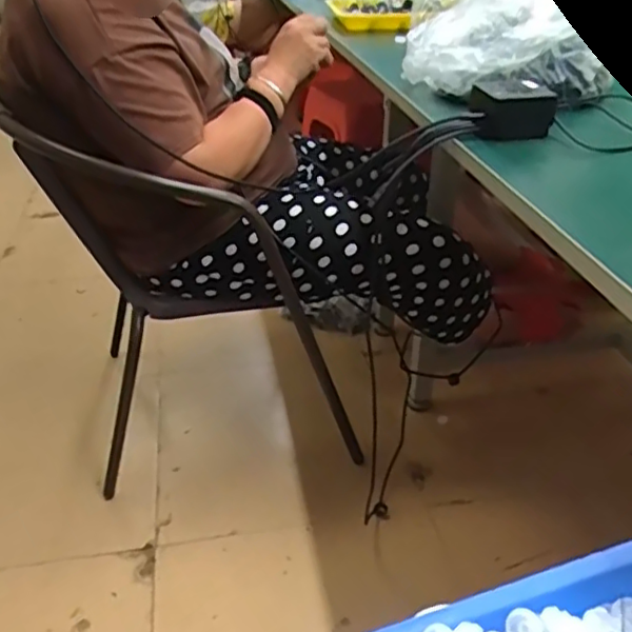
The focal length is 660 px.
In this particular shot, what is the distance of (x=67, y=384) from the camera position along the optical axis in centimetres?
156.6

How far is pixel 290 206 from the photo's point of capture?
3.484 ft

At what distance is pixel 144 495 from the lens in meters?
1.243

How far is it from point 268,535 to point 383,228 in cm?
58.1

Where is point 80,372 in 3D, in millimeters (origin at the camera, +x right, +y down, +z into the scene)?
(-588, 141, 1637)

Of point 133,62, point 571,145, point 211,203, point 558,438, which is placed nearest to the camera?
point 571,145

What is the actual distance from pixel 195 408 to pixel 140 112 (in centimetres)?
79.3

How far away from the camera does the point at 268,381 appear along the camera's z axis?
1.553 meters

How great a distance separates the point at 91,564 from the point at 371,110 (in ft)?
4.409

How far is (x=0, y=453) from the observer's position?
1.347m

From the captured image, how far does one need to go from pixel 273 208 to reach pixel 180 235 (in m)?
0.155

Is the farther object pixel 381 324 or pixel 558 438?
pixel 381 324

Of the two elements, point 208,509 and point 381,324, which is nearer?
point 208,509

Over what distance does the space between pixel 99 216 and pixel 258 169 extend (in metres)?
0.287

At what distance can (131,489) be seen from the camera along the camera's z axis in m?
1.259

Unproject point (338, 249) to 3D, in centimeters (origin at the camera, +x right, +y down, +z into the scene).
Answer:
(3.6, -10.7, 104.9)

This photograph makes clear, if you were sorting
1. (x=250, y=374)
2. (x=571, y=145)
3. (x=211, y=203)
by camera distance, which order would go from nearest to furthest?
(x=571, y=145)
(x=211, y=203)
(x=250, y=374)

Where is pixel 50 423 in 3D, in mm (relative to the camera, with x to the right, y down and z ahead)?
(-585, 237, 1440)

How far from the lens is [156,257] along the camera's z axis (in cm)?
108.3

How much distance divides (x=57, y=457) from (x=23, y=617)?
35.5 centimetres

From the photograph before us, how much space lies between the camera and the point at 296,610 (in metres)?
1.039

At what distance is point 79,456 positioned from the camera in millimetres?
1323

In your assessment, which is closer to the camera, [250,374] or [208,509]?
[208,509]
